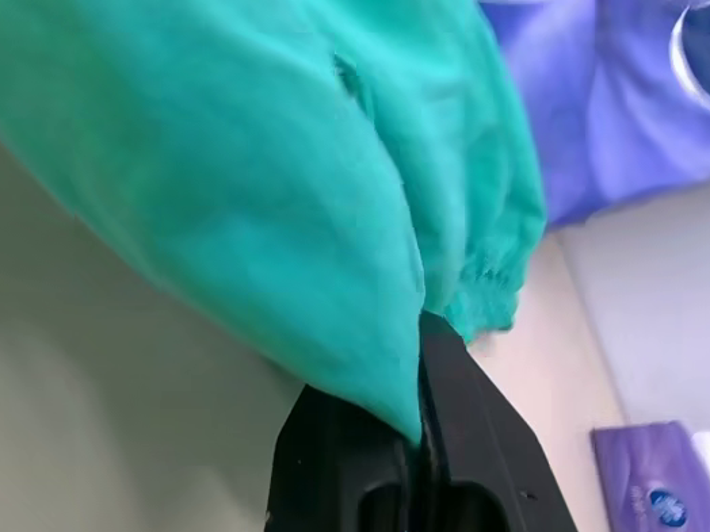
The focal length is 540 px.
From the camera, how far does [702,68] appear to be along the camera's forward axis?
37.5 cm

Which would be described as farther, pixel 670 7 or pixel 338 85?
pixel 670 7

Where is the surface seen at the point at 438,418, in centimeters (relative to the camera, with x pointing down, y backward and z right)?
(1.8, -6.2, 1.0)

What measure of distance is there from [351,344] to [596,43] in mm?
397

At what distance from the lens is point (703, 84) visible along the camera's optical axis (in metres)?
0.375

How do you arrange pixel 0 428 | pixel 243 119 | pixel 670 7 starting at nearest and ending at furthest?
pixel 243 119 → pixel 0 428 → pixel 670 7

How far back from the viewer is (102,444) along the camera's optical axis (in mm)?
103

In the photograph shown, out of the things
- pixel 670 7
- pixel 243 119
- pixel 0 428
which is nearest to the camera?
pixel 243 119

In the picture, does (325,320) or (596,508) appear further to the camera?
(596,508)

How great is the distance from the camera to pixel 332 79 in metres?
0.062

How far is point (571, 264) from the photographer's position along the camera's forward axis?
0.584m

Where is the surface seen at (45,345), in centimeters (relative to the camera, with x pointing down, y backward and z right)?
(1.5, -9.8, -5.9)

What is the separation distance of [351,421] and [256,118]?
0.036 meters

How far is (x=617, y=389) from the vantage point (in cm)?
58.6

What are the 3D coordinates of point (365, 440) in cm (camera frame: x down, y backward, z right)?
(2.0, -6.1, 0.1)

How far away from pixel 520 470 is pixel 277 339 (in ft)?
0.104

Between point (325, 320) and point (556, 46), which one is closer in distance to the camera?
point (325, 320)

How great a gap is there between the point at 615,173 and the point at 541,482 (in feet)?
1.198

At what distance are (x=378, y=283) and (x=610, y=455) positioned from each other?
0.441 metres

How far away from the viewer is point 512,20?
383mm

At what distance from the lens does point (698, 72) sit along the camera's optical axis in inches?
14.78

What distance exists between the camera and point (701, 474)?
1.280ft

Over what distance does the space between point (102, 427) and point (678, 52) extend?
425 millimetres
